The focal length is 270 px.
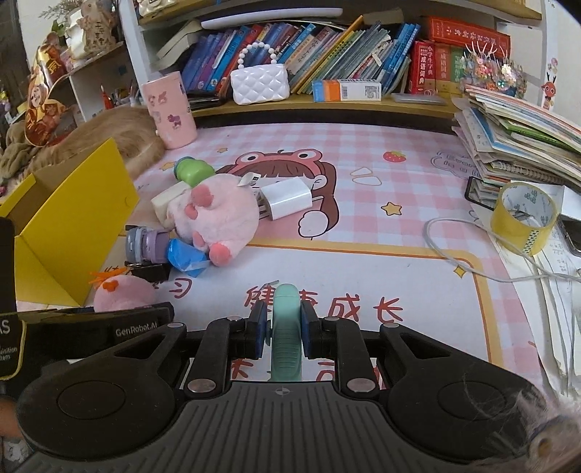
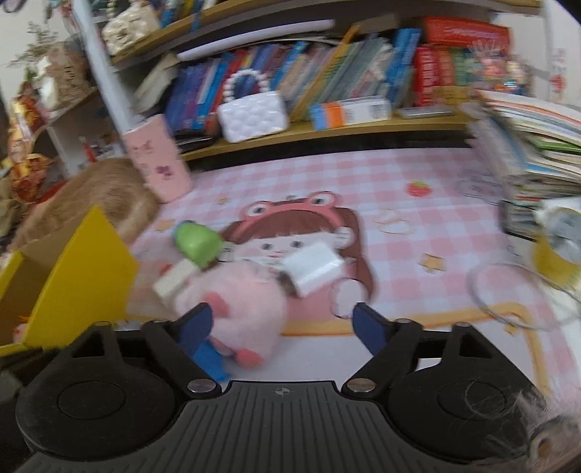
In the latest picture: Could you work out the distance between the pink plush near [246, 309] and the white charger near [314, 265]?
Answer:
8.7 centimetres
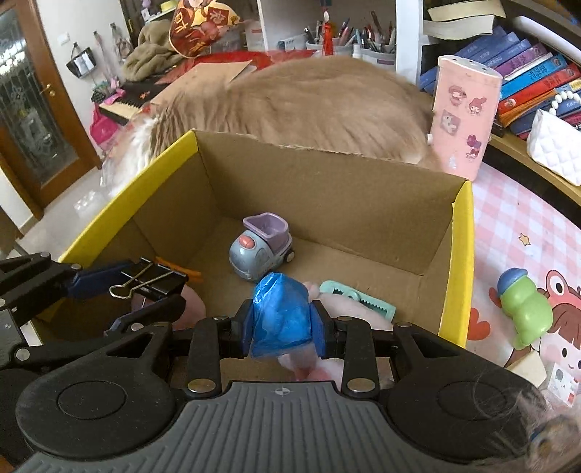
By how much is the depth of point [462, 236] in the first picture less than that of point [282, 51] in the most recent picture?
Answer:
29.2 centimetres
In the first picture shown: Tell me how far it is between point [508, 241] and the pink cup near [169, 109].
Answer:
60.6 centimetres
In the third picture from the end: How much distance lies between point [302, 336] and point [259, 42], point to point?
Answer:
63.6 centimetres
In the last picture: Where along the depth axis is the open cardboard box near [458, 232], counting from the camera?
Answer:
13.5 centimetres
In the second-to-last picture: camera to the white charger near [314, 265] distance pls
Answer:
25.7 centimetres
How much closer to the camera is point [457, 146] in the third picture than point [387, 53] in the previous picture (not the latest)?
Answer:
13.0 centimetres
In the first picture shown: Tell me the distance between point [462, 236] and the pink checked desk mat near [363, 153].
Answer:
21.8 centimetres
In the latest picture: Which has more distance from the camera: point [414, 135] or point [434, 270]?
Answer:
point [414, 135]
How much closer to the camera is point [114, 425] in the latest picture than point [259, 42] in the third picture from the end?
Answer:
46.4 centimetres
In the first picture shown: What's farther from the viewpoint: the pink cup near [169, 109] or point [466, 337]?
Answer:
the pink cup near [169, 109]
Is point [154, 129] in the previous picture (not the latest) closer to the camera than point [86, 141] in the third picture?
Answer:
yes
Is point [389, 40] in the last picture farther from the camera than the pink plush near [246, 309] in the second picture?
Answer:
yes
